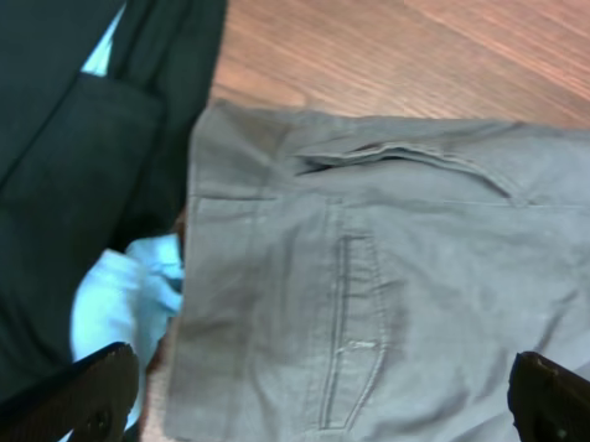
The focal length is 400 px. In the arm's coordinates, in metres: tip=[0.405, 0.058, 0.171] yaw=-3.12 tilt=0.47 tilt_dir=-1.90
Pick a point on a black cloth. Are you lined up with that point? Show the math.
Black cloth: at (58, 141)
Spot straight below the gripper: (278, 271)
Gap right in the picture ≈ -0.124 m
Gap up in the picture ≈ 0.077 m
Picture right, in the arm's axes = (cos(yaw), sin(yaw)) = (cos(-3.12), sin(-3.12)) = (-1.000, -0.022)
Picture up, in the arm's axes = (-sin(yaw), cos(yaw)) = (0.022, -1.000)
Move = gap right × picture right + gap up × picture up = -0.124 × (-1.000, -0.022) + 0.077 × (0.022, -1.000) = (0.126, -0.074) m
Goal = tip + move = (0.405, 0.058) + (0.126, -0.074) = (0.531, -0.016) m
Length of the move = √(0.126² + (-0.074)²) = 0.146 m
Lined up (within 0.02 m)? 0.146 ≥ 0.02, so no
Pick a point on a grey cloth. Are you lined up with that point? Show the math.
Grey cloth: at (417, 247)
Spot straight below the gripper: (278, 271)
Gap right in the picture ≈ 0.096 m
Gap up in the picture ≈ 0.016 m
Picture right, in the arm's axes = (cos(yaw), sin(yaw)) = (cos(-3.12), sin(-3.12)) = (-1.000, -0.022)
Picture up, in the arm's axes = (-sin(yaw), cos(yaw)) = (0.022, -1.000)
Move = gap right × picture right + gap up × picture up = 0.096 × (-1.000, -0.022) + 0.016 × (0.022, -1.000) = (-0.096, -0.018) m
Goal = tip + move = (0.405, 0.058) + (-0.096, -0.018) = (0.309, 0.040) m
Length of the move = √((-0.096)² + (-0.018)²) = 0.098 m
Lined up (within 0.02 m)? 0.098 ≥ 0.02, so no
